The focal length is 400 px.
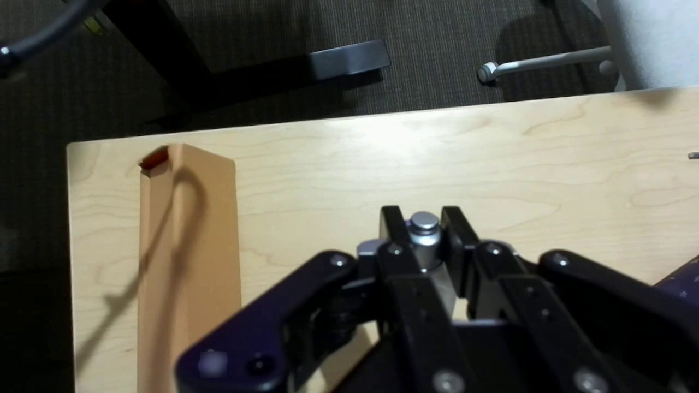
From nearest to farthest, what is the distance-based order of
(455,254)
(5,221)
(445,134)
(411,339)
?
(411,339), (455,254), (445,134), (5,221)

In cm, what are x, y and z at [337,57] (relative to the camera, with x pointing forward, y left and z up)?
(102.6, 3.6, 35.8)

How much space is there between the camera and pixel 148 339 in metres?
0.25

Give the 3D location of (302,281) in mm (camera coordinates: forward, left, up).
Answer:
(110, 14, -23)

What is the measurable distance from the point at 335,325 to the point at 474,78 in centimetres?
110.4

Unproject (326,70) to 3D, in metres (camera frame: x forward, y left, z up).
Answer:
(1.024, 0.064, 0.324)

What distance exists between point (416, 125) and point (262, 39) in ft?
2.89

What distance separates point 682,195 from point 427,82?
829 millimetres

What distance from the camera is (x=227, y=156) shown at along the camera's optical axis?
0.30m

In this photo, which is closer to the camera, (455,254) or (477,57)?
(455,254)

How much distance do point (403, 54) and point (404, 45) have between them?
2.7 cm

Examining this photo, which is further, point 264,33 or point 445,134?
point 264,33

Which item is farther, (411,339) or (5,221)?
(5,221)

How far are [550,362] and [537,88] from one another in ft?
3.92

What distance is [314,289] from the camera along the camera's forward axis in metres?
0.11

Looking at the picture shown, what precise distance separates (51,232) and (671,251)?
1163 mm

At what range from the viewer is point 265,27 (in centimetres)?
106.8

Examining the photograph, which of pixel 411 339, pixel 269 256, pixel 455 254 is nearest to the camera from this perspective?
pixel 411 339

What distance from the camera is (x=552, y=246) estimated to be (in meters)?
0.31

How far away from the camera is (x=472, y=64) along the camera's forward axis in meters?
1.11

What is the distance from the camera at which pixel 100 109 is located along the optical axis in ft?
3.29

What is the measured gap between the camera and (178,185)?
0.23 m

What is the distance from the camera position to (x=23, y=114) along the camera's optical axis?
983 mm
